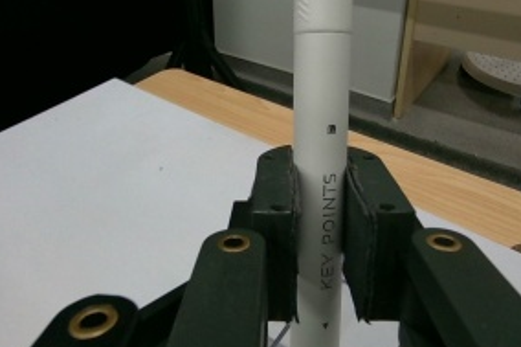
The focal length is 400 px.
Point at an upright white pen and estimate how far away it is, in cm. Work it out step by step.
Pixel: (321, 118)
Edge pixels: (294, 153), (345, 154)
Apparent span = sqrt((345 - 294)^2 + (154 - 153)^2) = 51 px
True span ≈ 1.2 cm
Distance = focal length * true span / apparent span = 400 * 1.2 / 51 = 9.4 cm
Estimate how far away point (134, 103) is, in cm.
51.0
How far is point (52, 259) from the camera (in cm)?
32.3
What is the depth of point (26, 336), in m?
0.271
